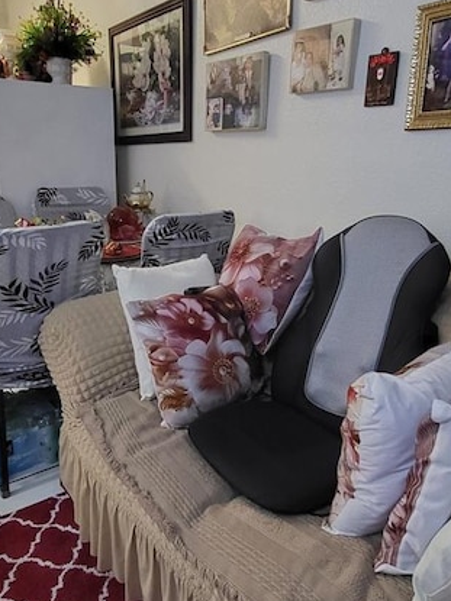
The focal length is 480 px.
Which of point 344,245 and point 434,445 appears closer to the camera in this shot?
point 434,445

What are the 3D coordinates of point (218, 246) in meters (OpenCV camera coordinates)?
(-0.04, -0.22, 2.01)

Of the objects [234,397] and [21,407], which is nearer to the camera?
[234,397]

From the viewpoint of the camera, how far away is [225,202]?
2265 millimetres

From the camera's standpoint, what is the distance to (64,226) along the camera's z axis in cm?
156

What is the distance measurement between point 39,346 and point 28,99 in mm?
1550

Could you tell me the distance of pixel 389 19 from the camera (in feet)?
5.08

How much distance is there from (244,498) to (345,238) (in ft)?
2.77

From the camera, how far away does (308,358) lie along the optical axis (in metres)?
1.46

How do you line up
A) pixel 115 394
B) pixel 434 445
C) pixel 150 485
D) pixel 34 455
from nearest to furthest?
pixel 434 445, pixel 150 485, pixel 115 394, pixel 34 455

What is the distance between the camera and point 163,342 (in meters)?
1.36

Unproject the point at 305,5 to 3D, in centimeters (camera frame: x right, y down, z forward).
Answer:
(28, -107, 177)

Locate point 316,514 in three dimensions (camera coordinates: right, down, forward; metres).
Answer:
(0.20, 0.49, 1.08)

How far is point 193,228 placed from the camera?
189 centimetres

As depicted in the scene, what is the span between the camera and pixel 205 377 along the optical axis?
140 centimetres

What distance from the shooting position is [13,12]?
399cm

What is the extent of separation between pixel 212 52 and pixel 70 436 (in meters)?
1.76

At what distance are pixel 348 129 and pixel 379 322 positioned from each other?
0.75 meters

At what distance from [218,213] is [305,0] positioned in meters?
0.82

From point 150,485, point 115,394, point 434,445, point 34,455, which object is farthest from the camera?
point 34,455

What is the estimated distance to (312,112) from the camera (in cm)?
182

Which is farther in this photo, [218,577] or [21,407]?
[21,407]

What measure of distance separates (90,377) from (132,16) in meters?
2.16
